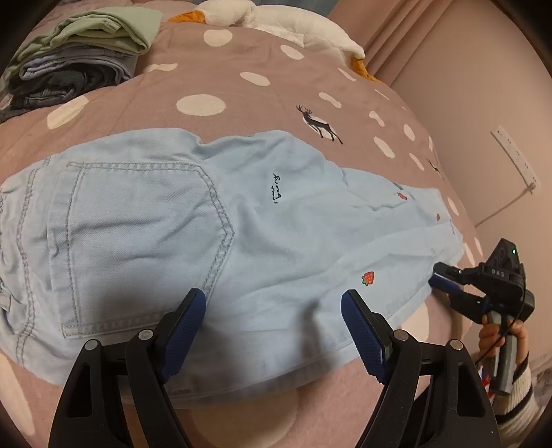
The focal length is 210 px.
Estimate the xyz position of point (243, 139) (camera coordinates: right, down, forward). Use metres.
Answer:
(-0.028, -0.082, 0.166)

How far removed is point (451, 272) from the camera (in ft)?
0.689

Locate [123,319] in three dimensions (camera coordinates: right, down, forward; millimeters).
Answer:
(-82, 45, 87)

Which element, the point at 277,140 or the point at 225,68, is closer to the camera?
the point at 277,140

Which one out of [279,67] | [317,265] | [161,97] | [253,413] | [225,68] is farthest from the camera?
[279,67]

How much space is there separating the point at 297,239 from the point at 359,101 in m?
0.588

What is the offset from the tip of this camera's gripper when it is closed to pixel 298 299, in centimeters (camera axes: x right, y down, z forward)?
(1.6, 0.8, 0.8)

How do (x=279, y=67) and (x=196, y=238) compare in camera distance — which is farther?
(x=279, y=67)

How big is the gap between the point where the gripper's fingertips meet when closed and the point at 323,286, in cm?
4.2

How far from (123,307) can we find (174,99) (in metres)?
0.264

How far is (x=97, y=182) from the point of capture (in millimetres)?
93

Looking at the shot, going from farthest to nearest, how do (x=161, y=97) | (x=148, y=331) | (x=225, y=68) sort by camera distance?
(x=225, y=68) → (x=161, y=97) → (x=148, y=331)

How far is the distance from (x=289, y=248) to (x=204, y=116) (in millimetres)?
197

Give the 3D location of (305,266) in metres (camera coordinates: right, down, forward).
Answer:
(0.021, 0.022, 0.152)

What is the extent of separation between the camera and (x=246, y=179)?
0.163 metres

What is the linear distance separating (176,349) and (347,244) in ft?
0.517

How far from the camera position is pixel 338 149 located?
30.7 centimetres

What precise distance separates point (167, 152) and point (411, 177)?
49.3cm

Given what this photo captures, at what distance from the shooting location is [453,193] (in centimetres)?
59.7

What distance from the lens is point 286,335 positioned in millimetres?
124

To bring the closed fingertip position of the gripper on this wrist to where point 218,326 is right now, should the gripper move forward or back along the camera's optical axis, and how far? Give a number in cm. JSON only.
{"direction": "back", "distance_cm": 2.1}

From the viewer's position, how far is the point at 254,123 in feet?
0.824

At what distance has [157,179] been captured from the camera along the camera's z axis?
0.114 m

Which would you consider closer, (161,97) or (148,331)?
(148,331)

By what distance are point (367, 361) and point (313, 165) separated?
0.601 ft

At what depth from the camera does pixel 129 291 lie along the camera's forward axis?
0.304 ft

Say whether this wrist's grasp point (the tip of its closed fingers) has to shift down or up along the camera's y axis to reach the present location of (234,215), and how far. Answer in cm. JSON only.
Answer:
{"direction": "up", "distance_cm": 4.8}
